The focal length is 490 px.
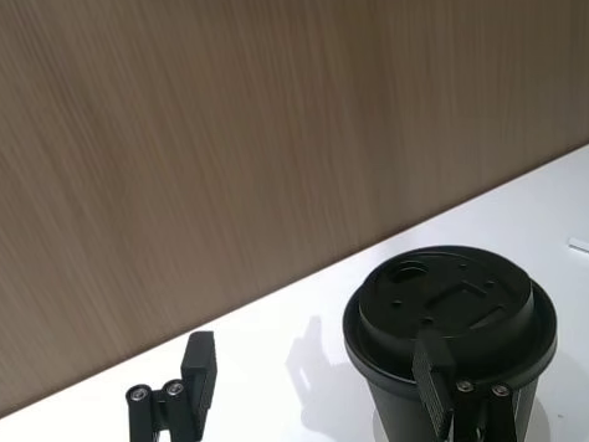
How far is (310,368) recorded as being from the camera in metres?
0.332

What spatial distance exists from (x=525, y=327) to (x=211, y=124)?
24.7cm

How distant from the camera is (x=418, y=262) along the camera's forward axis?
225mm

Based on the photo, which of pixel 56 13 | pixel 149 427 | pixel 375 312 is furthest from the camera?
pixel 56 13

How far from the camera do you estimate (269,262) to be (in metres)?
0.413

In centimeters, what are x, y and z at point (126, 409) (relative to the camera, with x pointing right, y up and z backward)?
(-11.9, -13.4, -34.0)

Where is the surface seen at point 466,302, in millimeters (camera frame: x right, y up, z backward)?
(70, -33, -195)

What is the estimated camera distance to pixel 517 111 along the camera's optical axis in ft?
1.571

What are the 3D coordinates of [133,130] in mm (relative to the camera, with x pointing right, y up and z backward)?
(-107, 60, -329)

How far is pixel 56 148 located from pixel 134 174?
51 millimetres

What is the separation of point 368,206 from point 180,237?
16.8 centimetres

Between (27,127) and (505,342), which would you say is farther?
(27,127)

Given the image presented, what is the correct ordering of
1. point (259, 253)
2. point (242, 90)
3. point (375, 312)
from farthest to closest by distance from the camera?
point (259, 253) → point (242, 90) → point (375, 312)

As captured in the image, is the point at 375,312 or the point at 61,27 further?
the point at 61,27

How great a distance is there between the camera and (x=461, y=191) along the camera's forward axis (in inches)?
19.08

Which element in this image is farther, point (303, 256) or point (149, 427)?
point (303, 256)

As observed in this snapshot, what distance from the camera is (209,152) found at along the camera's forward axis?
357 millimetres

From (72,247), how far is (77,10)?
0.151 meters

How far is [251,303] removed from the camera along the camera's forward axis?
0.413 meters

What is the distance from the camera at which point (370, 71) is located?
392 millimetres

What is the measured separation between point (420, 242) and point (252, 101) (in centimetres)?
19.6

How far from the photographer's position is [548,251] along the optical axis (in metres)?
0.389

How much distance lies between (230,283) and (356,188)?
135 mm
